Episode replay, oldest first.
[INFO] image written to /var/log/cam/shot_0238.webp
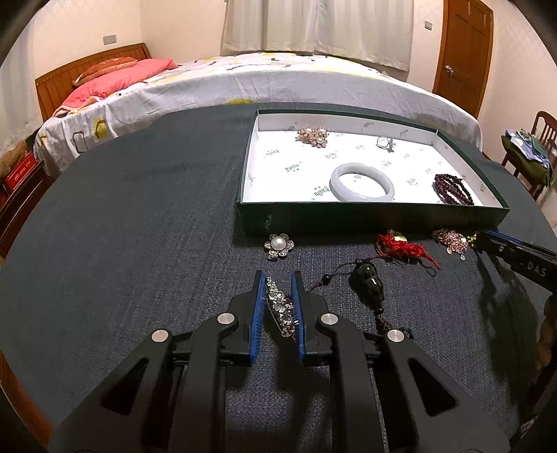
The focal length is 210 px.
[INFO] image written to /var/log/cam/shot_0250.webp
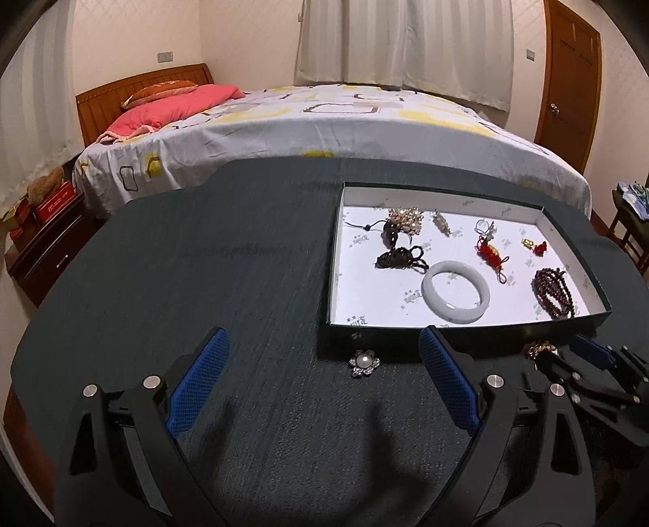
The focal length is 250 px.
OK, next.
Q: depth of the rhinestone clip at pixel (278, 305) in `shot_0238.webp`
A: 4.4 in
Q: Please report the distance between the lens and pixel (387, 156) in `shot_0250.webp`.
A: 20.6 in
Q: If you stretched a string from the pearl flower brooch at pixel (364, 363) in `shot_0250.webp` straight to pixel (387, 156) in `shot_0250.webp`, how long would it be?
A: 19.3 in
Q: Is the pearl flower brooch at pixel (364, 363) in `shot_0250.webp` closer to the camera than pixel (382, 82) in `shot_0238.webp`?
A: Yes
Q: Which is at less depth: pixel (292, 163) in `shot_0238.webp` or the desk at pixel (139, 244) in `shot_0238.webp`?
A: The desk at pixel (139, 244) in `shot_0238.webp`
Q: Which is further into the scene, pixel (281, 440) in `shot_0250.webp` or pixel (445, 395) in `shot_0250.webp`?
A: Pixel (281, 440) in `shot_0250.webp`
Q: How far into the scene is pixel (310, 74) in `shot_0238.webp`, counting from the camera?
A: 18.3 in
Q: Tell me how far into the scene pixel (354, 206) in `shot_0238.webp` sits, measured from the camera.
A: 5.7 in
